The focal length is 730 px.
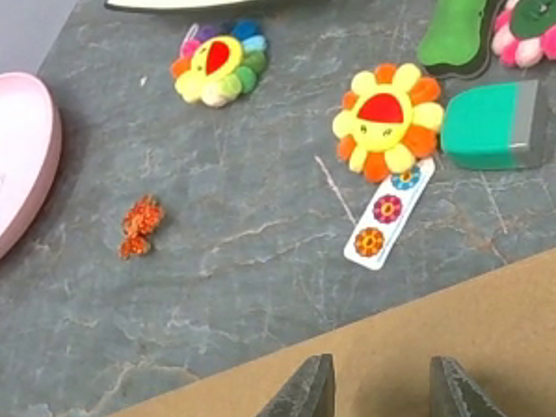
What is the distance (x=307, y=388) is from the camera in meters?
0.123

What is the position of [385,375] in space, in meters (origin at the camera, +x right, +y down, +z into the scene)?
(0.023, 0.035, 0.150)

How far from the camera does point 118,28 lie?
658 mm

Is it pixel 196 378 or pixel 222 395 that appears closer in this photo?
pixel 222 395

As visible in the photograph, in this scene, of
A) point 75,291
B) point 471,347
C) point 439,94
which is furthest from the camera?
point 75,291

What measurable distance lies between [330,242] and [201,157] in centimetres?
13.9

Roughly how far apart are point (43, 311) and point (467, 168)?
32.0 centimetres

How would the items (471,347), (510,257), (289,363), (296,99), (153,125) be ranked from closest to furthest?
(471,347) < (289,363) < (510,257) < (296,99) < (153,125)

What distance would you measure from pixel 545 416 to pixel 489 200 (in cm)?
26.0

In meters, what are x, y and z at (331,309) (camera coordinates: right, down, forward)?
(0.030, 0.056, 0.398)

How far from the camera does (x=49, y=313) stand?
21.02 inches

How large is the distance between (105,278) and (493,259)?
10.92 inches

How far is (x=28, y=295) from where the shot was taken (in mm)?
557

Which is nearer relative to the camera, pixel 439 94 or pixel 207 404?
pixel 207 404

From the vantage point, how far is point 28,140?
641mm

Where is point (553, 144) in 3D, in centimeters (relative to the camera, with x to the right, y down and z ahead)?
(14.3, -3.4, 36.6)

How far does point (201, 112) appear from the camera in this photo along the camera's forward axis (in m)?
0.540

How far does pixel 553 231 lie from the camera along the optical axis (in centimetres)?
34.3

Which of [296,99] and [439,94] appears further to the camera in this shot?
[296,99]

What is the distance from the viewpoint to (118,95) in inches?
24.05

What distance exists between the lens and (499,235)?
0.359 metres

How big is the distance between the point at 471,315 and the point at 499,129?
0.236 m

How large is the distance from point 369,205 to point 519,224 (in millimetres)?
92
